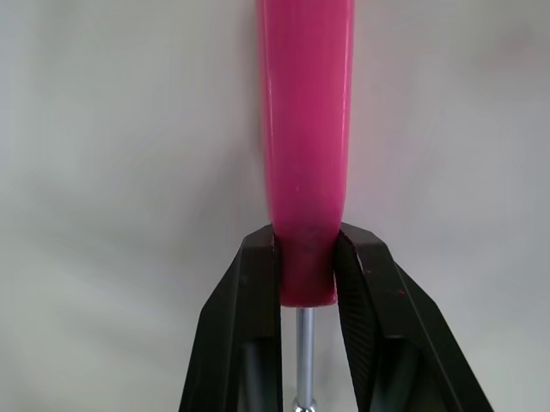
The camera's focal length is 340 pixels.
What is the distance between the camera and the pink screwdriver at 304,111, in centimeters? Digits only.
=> 7.4
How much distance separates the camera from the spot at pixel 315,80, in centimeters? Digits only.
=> 7.2
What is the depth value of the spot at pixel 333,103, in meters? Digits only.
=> 0.074
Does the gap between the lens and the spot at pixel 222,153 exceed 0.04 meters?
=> yes
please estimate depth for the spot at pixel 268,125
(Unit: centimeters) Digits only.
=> 7.8
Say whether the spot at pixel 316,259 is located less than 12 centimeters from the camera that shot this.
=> yes
